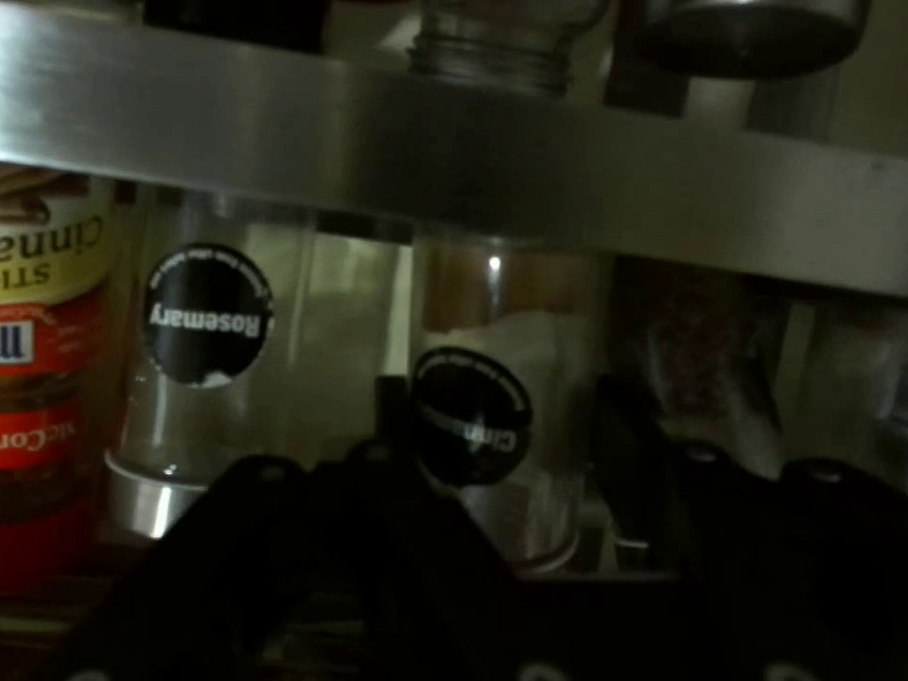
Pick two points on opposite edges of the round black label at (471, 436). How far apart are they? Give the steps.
Physical size ≈ 3.0 cm
Edge pixels: (471, 350), (471, 485)
Size in pixels = 485 − 350 = 135 px
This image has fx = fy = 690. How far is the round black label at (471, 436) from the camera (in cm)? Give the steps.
Distance from the camera = focal length × physical size ÷ size in pixels = 690 × 3.0 ÷ 135 = 15.3 cm
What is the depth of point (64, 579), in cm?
19.4
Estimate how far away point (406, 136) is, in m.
0.118
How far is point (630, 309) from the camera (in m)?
0.163
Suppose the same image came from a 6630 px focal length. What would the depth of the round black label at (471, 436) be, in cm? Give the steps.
Distance from the camera = focal length × physical size ÷ size in pixels = 6630 × 3.0 ÷ 135 = 147.3 cm
